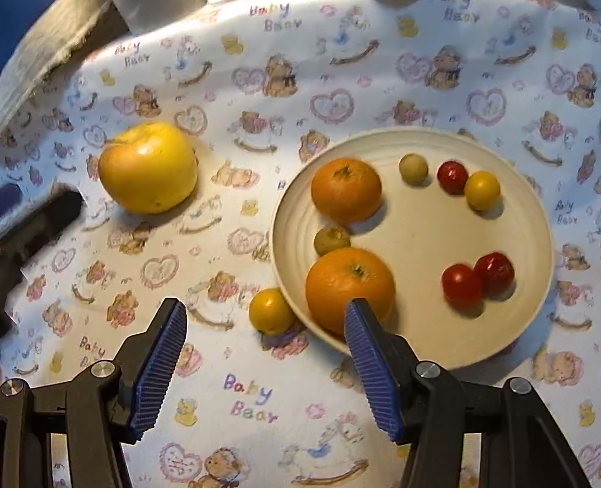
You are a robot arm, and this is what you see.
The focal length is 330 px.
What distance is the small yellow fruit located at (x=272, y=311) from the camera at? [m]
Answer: 0.189 metres
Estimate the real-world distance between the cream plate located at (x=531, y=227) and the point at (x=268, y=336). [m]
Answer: 0.195 metres
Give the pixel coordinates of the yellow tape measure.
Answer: no yellow tape measure in this image
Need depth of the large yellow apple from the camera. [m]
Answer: 0.241 metres
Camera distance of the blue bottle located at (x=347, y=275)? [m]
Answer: not in frame
